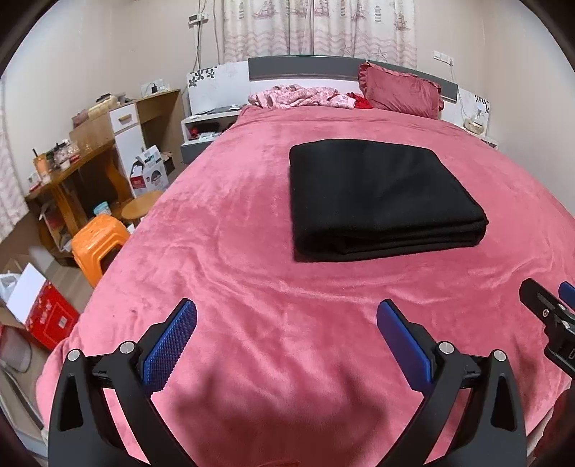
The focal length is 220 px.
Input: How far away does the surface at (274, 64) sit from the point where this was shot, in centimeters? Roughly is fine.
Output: Approximately 128cm
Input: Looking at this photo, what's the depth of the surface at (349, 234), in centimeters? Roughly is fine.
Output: Approximately 22cm
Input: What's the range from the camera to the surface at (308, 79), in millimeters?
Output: Approximately 1343mm
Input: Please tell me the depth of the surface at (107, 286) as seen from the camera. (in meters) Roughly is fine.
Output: Approximately 0.23m
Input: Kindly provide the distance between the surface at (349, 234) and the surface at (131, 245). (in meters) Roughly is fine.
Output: Approximately 0.32m
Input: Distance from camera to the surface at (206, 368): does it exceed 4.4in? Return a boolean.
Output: True
